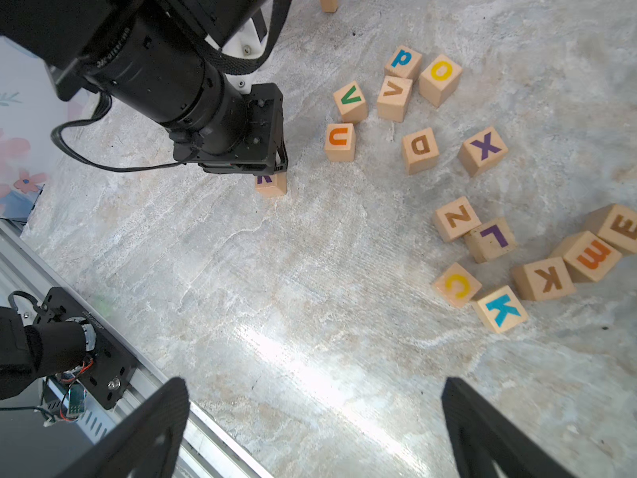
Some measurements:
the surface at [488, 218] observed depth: 272 millimeters
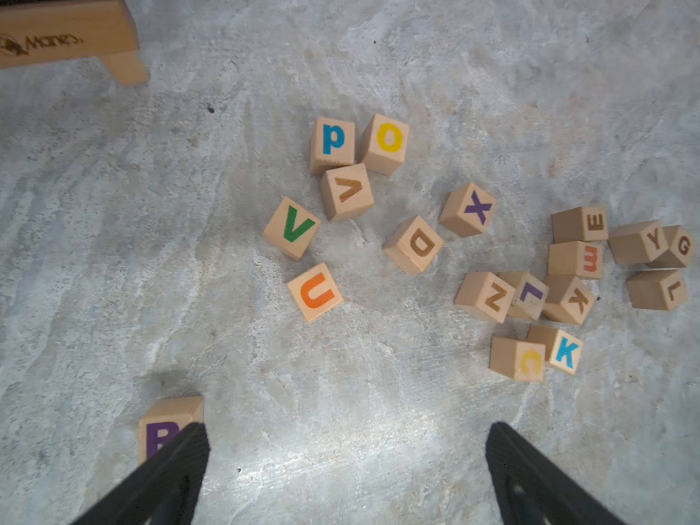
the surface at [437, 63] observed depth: 270 millimeters
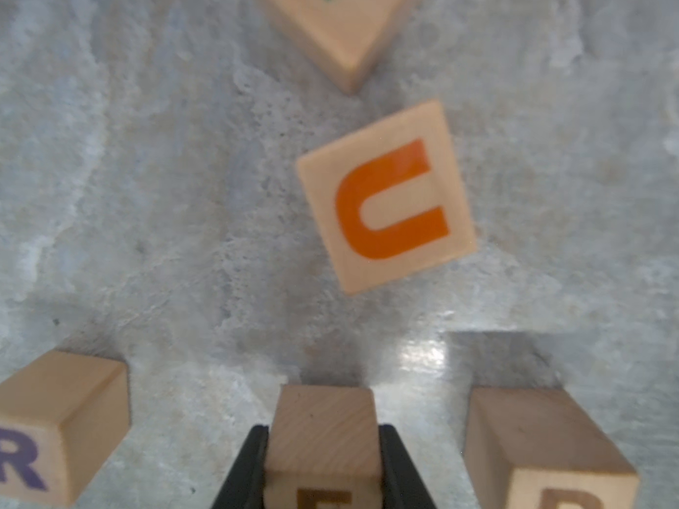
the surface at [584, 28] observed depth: 83 millimeters
